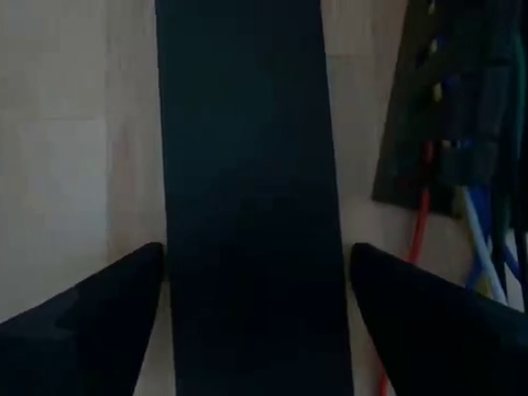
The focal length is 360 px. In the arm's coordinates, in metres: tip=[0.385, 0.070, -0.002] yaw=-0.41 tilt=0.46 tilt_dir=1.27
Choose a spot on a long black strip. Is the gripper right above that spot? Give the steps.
Long black strip: at (256, 260)
Spot straight below the gripper: (256, 260)
Gap right in the image: about 0.000 m
Gap up in the image: about 0.001 m
Image right, in the arm's axes = (cos(yaw), sin(yaw)) = (cos(-0.41), sin(-0.41)) = (0.917, -0.399)
Image up, in the arm's axes = (-sin(yaw), cos(yaw)) = (0.399, 0.917)
Move = gap right * image right + gap up * image up = 0.000 * (0.917, -0.399) + 0.001 * (0.399, 0.917) = (0.000, 0.001) m
Goal = tip + move = (0.385, 0.070) + (0.000, 0.001) = (0.385, 0.071) m
Length of the move = sqrt(0.000^2 + 0.001^2) = 0.001 m
Lined up (within 0.02 m)? 0.001 < 0.02, so yes
